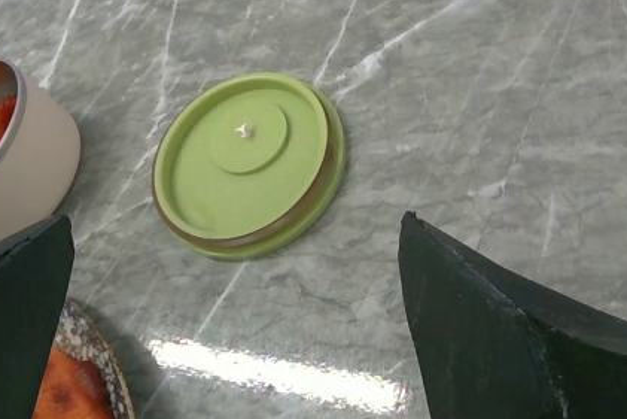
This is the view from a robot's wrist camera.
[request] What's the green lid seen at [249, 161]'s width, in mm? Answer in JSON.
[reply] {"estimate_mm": 106}
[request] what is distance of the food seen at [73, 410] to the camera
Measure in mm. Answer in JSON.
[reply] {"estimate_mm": 271}
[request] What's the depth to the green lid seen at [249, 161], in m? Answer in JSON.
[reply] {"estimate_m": 0.319}
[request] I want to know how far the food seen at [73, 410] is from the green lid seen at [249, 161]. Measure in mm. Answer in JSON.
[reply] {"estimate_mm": 150}
